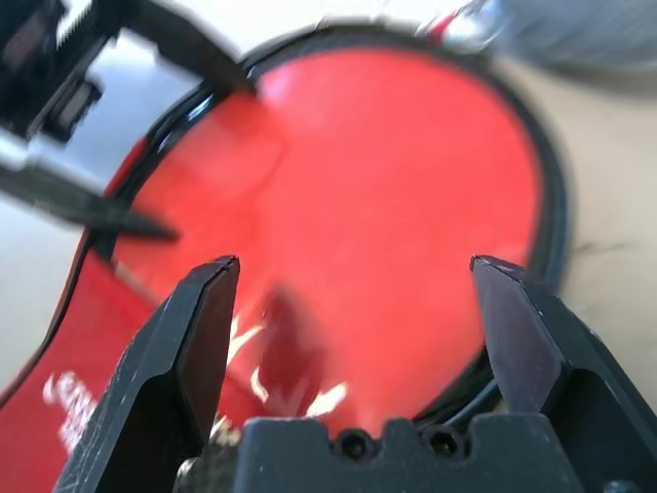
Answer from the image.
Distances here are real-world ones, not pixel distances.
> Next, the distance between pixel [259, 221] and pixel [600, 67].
I get 14.6 cm.
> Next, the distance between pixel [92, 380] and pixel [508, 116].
I get 17.6 cm.
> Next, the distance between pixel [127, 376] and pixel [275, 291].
I get 7.3 cm.
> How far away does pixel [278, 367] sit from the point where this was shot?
I'd estimate 13.2 cm.
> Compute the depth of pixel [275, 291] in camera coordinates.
Roughly 14.3 cm from the viewpoint.
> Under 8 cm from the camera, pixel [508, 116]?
No.
